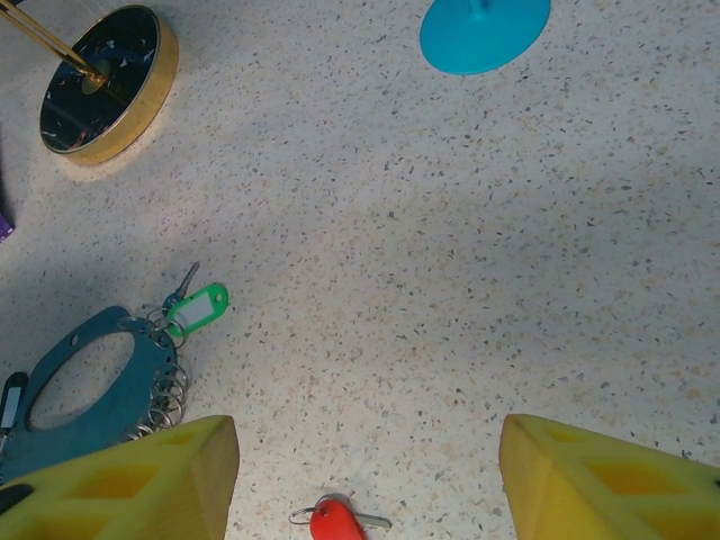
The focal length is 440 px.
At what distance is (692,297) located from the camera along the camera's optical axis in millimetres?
176

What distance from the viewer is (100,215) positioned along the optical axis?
0.363 m

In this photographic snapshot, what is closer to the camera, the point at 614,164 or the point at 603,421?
the point at 603,421

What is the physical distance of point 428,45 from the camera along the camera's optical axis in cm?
26.8

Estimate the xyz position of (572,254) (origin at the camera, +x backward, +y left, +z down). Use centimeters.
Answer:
(-20.0, -9.6, -0.9)

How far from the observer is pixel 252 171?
30.2 cm

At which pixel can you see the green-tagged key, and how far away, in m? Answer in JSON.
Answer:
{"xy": [200, 306], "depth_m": 0.285}

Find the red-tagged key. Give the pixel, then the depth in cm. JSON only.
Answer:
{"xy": [335, 520], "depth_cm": 20.3}

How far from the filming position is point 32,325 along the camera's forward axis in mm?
359

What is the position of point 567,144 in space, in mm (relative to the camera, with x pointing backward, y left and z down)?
(-215, -101, -64)

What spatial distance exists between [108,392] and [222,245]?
127 millimetres

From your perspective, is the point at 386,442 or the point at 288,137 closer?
the point at 386,442

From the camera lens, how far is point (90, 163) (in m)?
0.387

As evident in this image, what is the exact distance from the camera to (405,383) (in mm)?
215

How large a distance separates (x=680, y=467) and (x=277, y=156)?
0.901 feet

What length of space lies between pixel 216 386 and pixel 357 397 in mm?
93

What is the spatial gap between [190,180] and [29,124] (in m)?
0.282

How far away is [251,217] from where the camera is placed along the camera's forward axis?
290 millimetres

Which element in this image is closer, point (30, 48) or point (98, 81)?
point (98, 81)
